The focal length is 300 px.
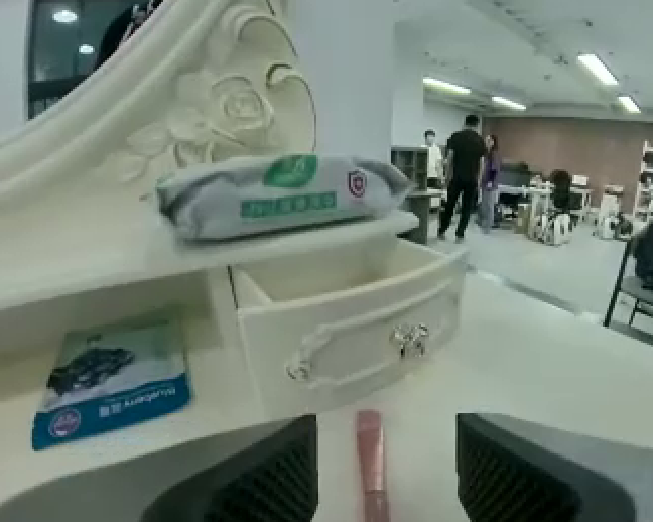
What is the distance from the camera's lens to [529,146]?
161.25 inches

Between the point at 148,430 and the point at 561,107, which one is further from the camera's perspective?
the point at 561,107

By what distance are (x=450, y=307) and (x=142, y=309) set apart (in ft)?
1.00

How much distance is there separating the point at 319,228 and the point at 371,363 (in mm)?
106

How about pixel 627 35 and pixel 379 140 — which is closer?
pixel 379 140

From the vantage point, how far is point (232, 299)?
0.23 metres

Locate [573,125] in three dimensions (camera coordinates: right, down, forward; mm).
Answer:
(3838, -2248, 3649)

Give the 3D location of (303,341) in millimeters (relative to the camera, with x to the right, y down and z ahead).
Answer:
(-13, 43, 159)

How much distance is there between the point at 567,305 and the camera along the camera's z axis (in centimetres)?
177.7

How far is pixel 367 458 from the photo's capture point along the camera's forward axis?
13.6cm

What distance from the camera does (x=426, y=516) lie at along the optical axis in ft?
0.35

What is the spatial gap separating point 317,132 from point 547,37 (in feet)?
13.65

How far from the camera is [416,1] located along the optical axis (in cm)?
227.0

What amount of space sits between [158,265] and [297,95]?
227 mm

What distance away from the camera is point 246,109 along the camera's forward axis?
10.92 inches

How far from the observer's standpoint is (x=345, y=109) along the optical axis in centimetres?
36.8

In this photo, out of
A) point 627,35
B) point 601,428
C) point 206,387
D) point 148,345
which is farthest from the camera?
point 627,35
